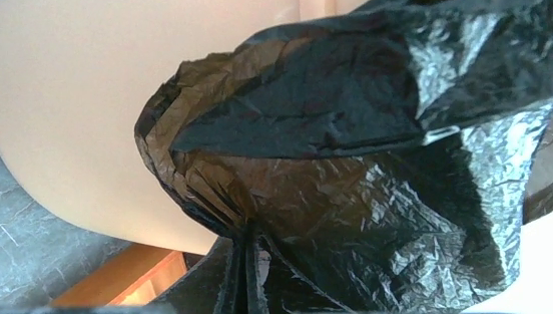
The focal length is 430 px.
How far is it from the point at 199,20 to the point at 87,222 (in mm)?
165

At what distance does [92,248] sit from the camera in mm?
322

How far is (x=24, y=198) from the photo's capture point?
0.276m

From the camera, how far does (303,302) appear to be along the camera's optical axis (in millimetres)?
78

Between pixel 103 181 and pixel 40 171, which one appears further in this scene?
pixel 40 171

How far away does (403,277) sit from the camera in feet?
0.392

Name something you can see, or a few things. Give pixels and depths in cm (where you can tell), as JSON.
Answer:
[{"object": "bin wall", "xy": [89, 101], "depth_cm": 18.6}, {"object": "bag", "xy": [379, 162]}]

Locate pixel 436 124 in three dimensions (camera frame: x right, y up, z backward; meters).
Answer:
(0.031, 0.006, -0.088)

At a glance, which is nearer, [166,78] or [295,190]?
[295,190]

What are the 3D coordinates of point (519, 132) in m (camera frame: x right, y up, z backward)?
(0.050, 0.005, -0.093)

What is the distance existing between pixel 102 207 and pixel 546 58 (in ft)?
0.684

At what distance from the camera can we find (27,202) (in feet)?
0.912

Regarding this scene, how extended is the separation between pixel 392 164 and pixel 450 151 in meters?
0.013

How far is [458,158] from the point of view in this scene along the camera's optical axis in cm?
9.4

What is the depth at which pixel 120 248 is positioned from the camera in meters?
0.347

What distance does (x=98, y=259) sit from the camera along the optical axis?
1.072 feet

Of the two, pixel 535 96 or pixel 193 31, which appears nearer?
pixel 535 96
